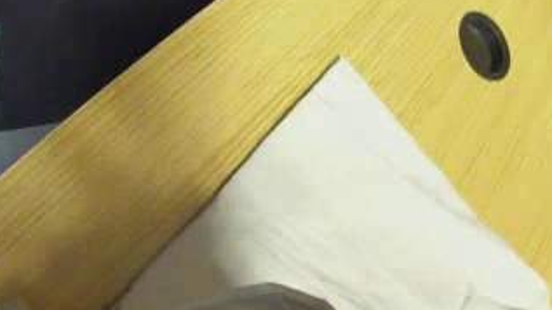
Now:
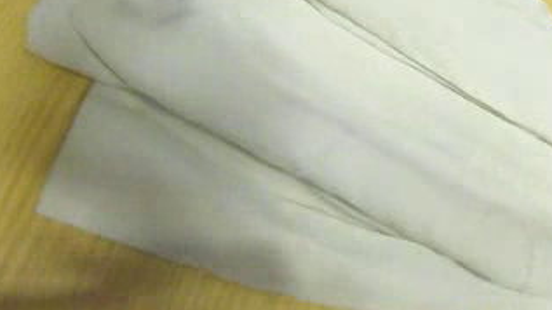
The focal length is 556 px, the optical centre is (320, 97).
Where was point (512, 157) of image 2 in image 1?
out of view
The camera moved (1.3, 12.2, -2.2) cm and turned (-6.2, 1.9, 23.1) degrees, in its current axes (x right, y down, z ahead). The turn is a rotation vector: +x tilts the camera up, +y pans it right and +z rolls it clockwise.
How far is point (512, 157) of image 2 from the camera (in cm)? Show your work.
Same point in image 1: out of view, so can't triangulate
Depth ~ 31.9 cm
